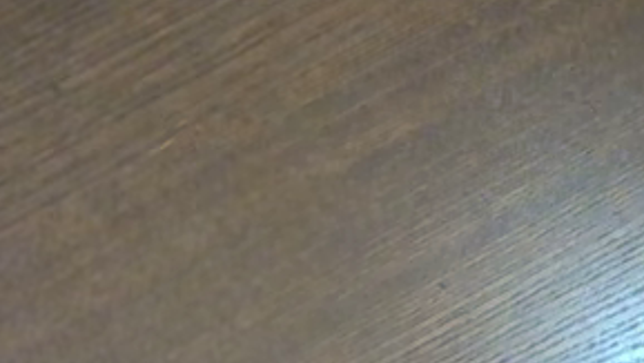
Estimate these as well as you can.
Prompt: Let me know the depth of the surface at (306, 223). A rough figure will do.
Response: 25 centimeters.

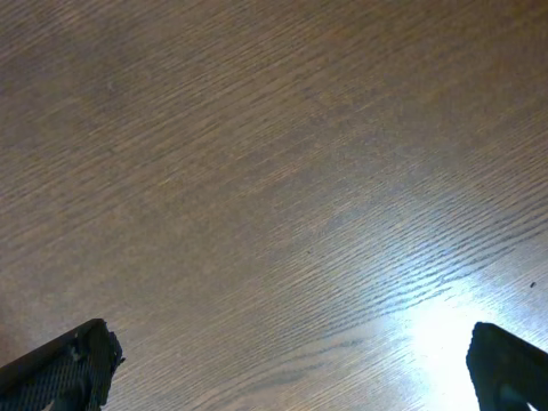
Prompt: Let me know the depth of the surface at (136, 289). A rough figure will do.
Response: 25 centimeters.

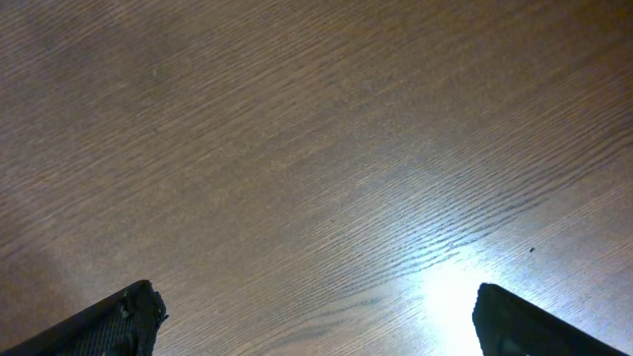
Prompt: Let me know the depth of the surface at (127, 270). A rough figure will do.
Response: 24 centimeters.

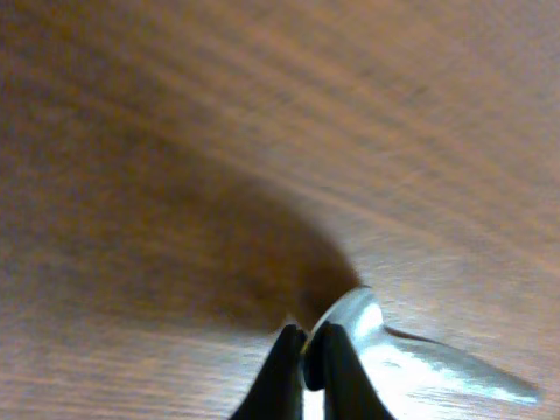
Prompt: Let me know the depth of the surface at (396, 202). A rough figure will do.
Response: 11 centimeters.

